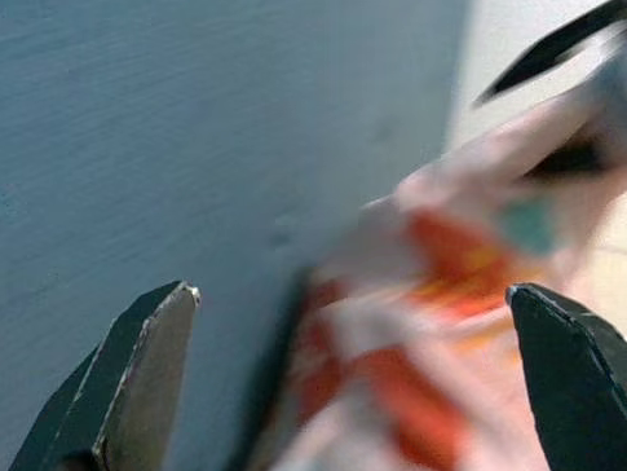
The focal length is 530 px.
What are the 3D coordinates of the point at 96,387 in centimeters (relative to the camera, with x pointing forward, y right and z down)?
(7.4, -3.0, 2.1)

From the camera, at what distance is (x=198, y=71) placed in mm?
212

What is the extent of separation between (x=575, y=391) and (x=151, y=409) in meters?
0.068

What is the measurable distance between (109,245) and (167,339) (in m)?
0.110

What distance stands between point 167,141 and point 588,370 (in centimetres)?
17.0

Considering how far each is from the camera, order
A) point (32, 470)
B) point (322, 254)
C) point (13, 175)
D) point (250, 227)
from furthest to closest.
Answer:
point (322, 254) > point (250, 227) > point (13, 175) > point (32, 470)

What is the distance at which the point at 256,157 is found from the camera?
26.7 cm

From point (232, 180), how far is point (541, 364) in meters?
0.183

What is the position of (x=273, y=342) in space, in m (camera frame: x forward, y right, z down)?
(0.332, -0.025, 0.067)

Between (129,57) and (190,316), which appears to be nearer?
(190,316)

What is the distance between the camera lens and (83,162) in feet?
0.565

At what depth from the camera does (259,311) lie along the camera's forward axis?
30.6 cm

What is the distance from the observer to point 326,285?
1.158 ft

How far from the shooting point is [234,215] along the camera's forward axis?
26.2 centimetres

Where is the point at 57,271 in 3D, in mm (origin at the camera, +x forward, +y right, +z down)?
(173, -84, 12)

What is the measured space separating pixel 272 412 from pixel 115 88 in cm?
24.4

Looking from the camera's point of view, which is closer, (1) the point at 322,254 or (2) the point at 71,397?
(2) the point at 71,397

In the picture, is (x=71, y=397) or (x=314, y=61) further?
(x=314, y=61)

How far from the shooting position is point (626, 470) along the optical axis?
0.070 m

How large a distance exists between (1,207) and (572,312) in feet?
0.488

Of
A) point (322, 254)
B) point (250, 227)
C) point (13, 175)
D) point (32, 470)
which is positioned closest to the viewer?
point (32, 470)

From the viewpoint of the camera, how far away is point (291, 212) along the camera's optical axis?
0.311m

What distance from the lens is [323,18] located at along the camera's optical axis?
29.7 centimetres
